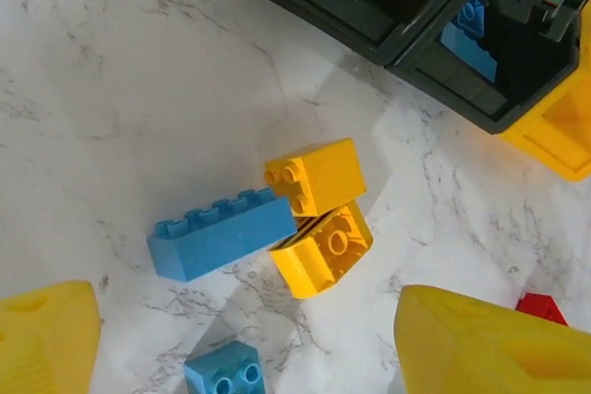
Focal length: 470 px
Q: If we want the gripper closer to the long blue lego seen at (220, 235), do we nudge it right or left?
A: left
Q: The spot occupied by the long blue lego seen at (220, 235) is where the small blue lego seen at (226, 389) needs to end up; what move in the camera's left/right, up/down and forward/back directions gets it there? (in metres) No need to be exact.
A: 0.00 to the left, 0.07 up, 0.01 back
